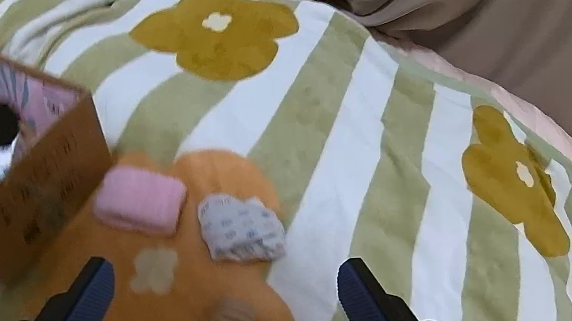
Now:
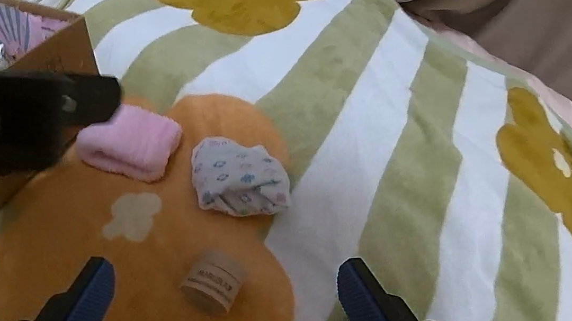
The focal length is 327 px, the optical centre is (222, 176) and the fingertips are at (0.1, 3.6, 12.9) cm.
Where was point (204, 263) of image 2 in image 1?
[222, 307]
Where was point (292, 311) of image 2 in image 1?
out of view
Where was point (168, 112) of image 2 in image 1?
[170, 171]
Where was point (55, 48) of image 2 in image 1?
[67, 126]
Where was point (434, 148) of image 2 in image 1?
[404, 180]
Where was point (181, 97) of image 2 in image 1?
[180, 155]
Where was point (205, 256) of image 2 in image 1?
[222, 300]
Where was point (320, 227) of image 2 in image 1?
[311, 264]
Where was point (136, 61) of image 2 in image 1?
[132, 117]
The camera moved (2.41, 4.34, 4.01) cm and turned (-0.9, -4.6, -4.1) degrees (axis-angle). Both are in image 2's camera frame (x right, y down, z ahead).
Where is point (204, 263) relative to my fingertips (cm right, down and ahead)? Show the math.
In image 1: (222, 307)
Lens distortion: too large to triangulate
Depth ≈ 18.5 cm
Right of the camera = (x - centre x) × depth / focal length = (204 - 222) × 18.5 / 327 = -1.0 cm
Down from the camera = (y - centre y) × depth / focal length = (263 - 176) × 18.5 / 327 = 4.9 cm
From the fingertips = (right, down, depth) - fingertips = (-1.0, 4.9, 18.5) - (0.1, 3.6, 12.9) = (-1.1, 1.3, 5.6) cm
Is that point where the fingertips would close? no
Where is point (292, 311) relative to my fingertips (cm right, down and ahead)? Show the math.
In image 1: out of view, so can't triangulate
Depth ≈ 19.1 cm
Right of the camera ≈ 4.4 cm
Down from the camera ≈ 8.6 cm
From the fingertips = (right, down, depth) - fingertips = (4.4, 8.6, 19.1) - (0.1, 3.6, 12.9) = (4.3, 5.0, 6.2) cm
Is that point where the fingertips would close? no
